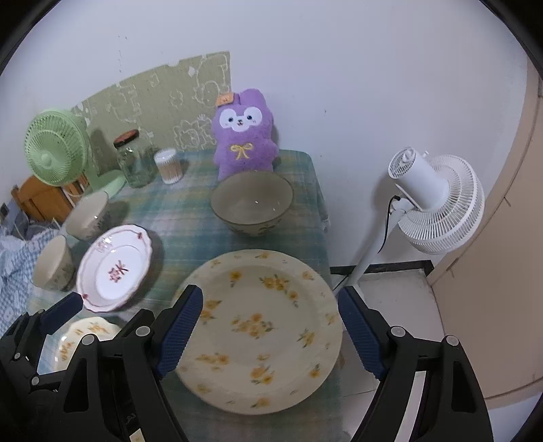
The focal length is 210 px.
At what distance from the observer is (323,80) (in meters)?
0.39

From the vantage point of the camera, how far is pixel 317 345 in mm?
202

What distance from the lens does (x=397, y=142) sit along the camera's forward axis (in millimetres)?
493

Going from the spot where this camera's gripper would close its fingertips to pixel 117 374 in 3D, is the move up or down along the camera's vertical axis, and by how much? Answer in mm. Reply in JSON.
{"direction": "down", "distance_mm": 25}

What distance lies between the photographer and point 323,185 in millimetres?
630

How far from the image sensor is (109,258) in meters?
0.31

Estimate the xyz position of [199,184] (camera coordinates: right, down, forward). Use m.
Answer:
(-0.161, -0.111, 0.450)

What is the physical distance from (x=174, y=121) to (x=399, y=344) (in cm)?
61.3

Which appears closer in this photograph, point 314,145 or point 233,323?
point 233,323

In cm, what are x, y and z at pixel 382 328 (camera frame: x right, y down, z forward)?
(4.8, 4.0, 7.3)

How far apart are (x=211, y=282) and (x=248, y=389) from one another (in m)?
0.14

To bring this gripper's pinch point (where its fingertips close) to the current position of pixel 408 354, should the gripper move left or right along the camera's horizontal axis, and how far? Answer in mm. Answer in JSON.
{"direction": "right", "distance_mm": 50}

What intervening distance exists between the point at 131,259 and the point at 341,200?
0.63 m

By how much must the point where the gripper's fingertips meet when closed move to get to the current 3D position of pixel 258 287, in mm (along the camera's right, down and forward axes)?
(-16, 36, 143)

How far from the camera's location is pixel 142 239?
12.28 inches

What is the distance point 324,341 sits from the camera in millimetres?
203

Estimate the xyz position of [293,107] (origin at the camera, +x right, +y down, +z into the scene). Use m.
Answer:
(0.057, -0.307, 0.449)

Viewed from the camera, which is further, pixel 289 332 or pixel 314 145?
pixel 314 145

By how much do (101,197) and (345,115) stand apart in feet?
2.03

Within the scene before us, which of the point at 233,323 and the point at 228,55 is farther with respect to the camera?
the point at 228,55

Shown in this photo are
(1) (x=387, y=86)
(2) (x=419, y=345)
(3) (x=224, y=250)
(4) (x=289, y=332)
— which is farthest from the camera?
(1) (x=387, y=86)

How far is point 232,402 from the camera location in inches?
6.29

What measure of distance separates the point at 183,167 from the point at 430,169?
24.42 inches

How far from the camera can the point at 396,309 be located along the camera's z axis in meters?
0.93

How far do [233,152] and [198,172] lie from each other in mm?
136

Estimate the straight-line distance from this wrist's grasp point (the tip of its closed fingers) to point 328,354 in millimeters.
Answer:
128

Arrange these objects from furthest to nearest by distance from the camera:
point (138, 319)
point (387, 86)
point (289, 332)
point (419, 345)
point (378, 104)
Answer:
1. point (378, 104)
2. point (387, 86)
3. point (289, 332)
4. point (138, 319)
5. point (419, 345)
